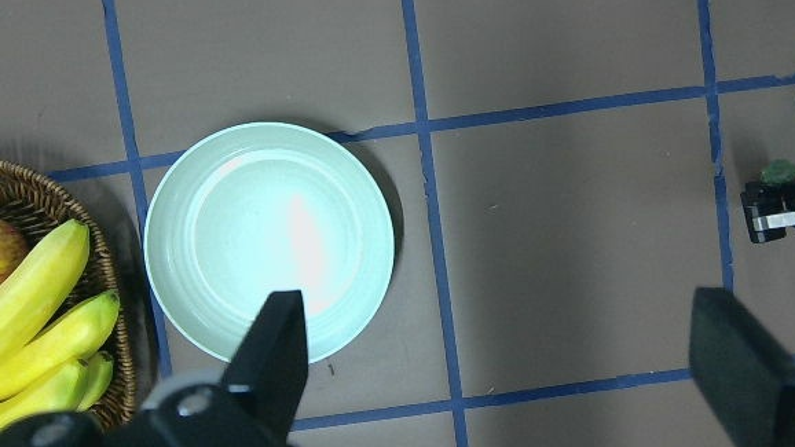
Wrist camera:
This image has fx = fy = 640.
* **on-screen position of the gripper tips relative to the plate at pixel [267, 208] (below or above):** Below.
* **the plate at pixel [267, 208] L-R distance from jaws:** Left by 16.8 cm.
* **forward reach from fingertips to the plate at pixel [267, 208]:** 34.7 cm.
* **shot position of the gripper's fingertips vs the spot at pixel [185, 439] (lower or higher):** Higher.
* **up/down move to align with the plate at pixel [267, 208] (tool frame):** Down by 8.4 cm.
